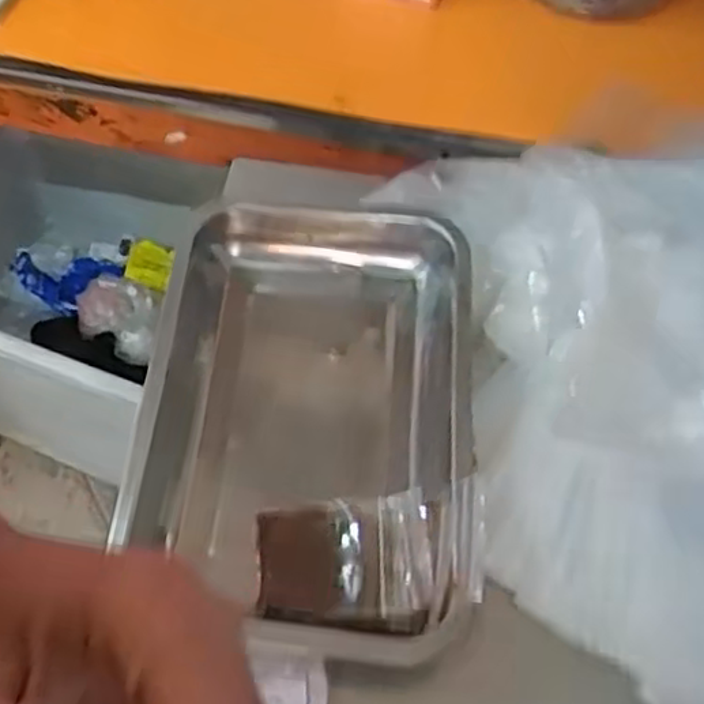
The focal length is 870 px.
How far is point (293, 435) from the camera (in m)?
0.554
